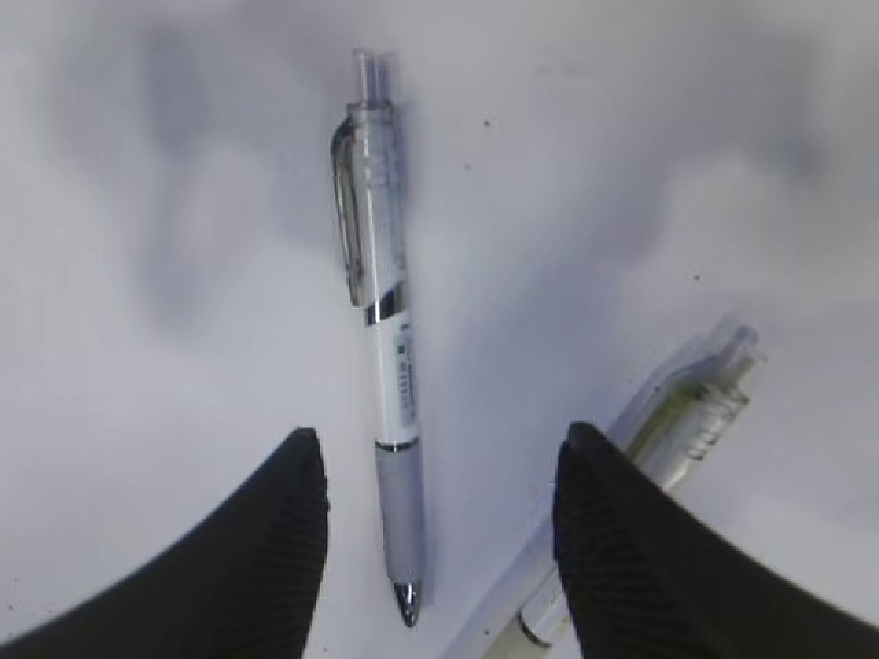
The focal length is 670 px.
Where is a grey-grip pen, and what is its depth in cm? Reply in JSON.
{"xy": [386, 357], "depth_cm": 17.0}
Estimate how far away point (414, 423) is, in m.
0.18
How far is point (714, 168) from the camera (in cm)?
16.2
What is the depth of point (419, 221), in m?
0.17
